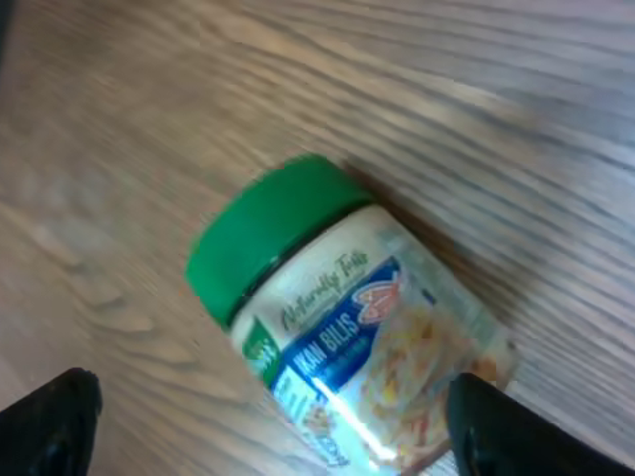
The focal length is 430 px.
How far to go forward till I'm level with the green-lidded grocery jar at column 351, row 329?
0.8 in
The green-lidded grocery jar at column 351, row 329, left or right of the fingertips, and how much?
right: 0.7 in
